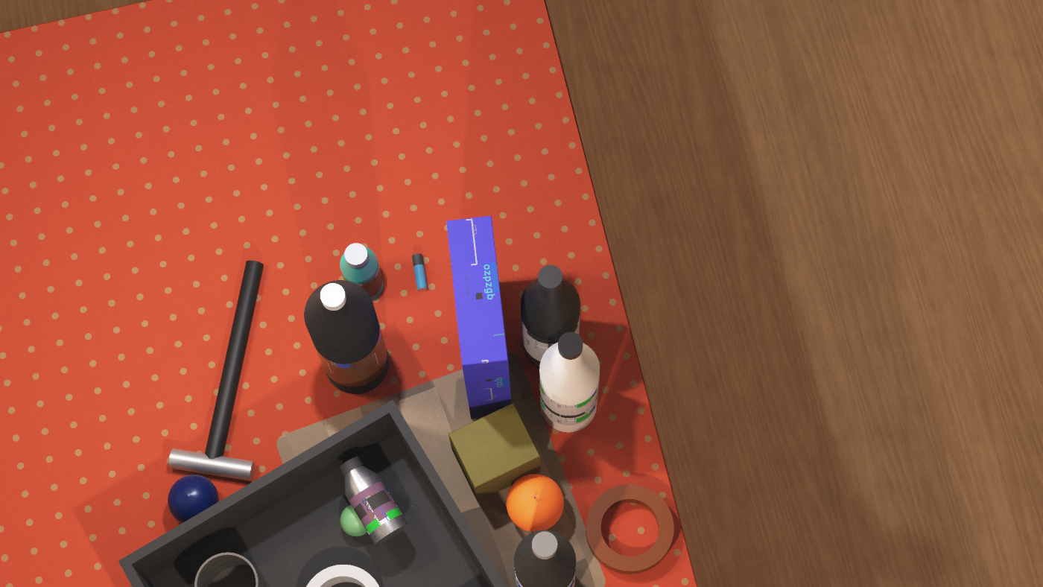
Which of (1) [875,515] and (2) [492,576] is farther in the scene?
(1) [875,515]

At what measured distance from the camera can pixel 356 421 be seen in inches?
100.27

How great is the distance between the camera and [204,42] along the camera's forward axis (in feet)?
9.314

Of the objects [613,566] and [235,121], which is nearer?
[613,566]

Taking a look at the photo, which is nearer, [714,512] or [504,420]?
[504,420]

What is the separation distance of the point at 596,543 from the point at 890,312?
1189mm

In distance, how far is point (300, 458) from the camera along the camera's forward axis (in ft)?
8.312

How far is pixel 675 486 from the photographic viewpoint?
3505mm

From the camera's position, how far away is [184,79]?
2.823m

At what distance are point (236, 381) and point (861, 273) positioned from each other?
54.66 inches

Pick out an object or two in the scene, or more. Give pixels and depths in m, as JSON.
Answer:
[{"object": "hammer", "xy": [227, 392], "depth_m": 2.659}]

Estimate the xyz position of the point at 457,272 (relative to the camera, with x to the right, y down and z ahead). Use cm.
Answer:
(-7.9, -2.6, 244.1)

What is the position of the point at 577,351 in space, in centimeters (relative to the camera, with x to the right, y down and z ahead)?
(6.7, 7.0, 238.2)

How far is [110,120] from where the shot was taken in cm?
280.6

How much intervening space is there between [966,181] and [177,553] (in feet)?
5.770

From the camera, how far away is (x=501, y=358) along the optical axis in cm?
240.8

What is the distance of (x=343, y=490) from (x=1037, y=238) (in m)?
1.585

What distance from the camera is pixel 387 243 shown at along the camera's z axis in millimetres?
2745
